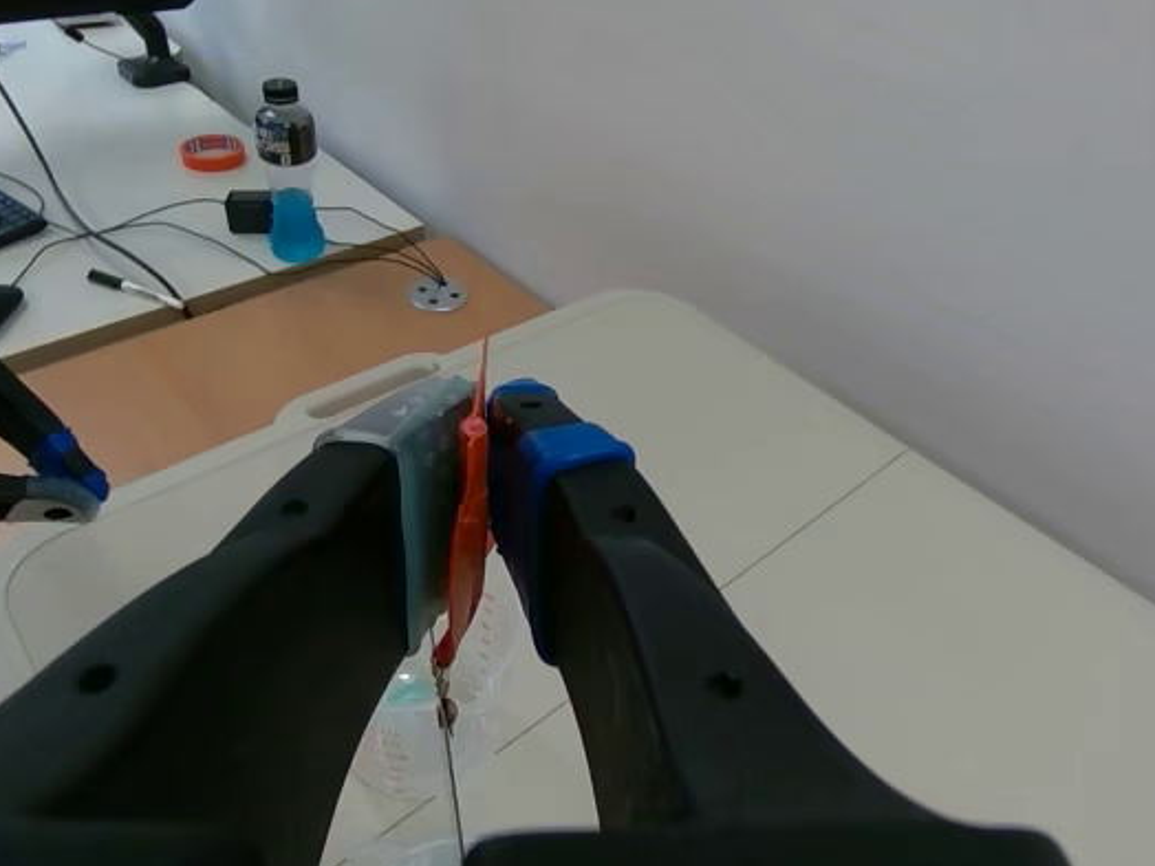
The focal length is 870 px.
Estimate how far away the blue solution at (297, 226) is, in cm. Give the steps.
Actual size ≈ 9.7 cm
Edge pixels: (297, 188), (297, 263)
Size in pixels = 263 - 188 = 75 px
Depth = focal length * actual size / size in pixels = 870 * 9.7 / 75 = 112.5 cm
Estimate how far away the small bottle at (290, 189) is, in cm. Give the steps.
Actual size ≈ 23.2 cm
Edge pixels: (281, 81), (297, 263)
Size in pixels = sqrt((297 - 281)^2 + (263 - 81)^2) = 183 px
Depth = focal length * actual size / size in pixels = 870 * 23.2 / 183 = 110.3 cm
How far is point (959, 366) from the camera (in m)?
0.713
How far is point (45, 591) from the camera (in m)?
0.459
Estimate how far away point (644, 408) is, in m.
0.626
